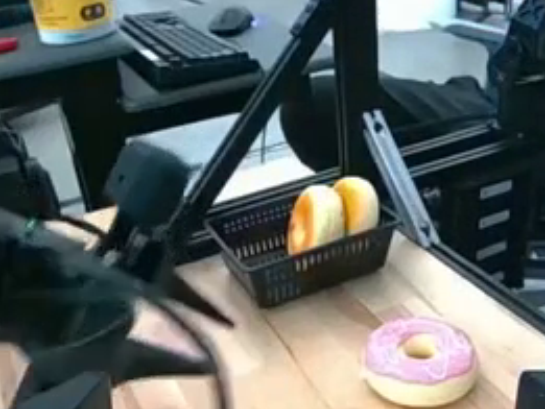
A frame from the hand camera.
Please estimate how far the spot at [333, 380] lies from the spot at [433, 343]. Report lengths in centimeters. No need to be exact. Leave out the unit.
8
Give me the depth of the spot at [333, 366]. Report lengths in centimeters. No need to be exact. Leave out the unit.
51
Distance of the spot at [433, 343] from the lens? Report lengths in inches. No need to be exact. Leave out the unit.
19
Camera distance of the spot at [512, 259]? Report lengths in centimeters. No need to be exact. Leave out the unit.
87
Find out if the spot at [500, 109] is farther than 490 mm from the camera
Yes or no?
yes
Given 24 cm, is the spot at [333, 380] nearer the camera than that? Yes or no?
no
